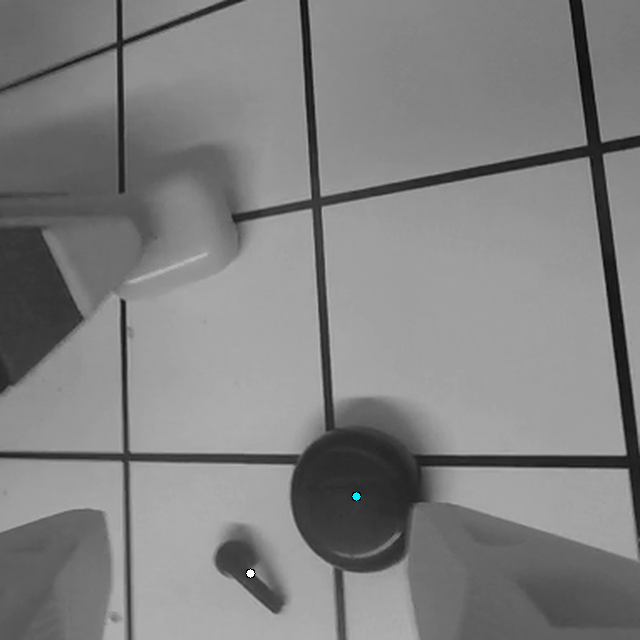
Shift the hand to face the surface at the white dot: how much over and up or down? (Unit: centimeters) 0.0 to the left and 13.6 down
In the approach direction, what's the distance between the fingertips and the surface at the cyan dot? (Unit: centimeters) 10.4
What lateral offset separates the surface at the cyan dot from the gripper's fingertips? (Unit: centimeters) 3.6 to the right
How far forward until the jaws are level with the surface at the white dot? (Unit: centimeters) 11.2
